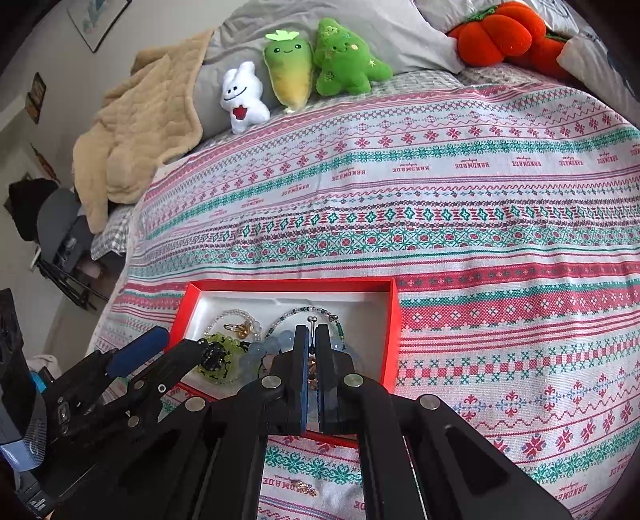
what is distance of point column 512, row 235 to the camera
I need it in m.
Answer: Around 0.157 meters.
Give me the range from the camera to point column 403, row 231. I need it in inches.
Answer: Around 7.8 inches.
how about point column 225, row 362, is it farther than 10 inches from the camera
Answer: No.
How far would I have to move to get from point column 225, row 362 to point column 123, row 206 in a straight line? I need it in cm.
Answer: Around 109.5 centimeters.
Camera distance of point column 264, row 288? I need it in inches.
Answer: Around 7.2 inches.
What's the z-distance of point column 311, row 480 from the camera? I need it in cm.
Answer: Around 12.9 centimeters.
